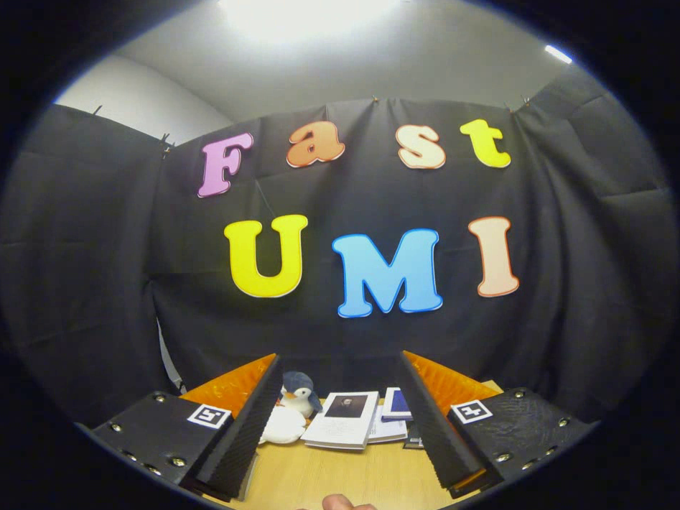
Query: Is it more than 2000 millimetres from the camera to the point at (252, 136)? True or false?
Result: false
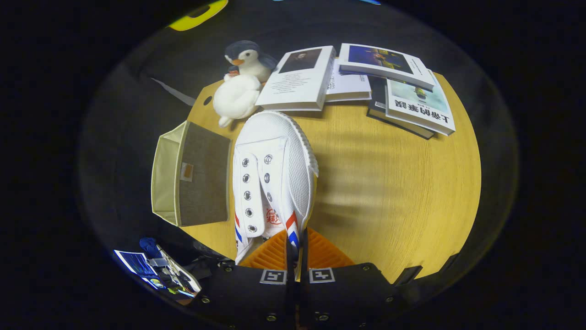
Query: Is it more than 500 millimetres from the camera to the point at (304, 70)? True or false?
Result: false
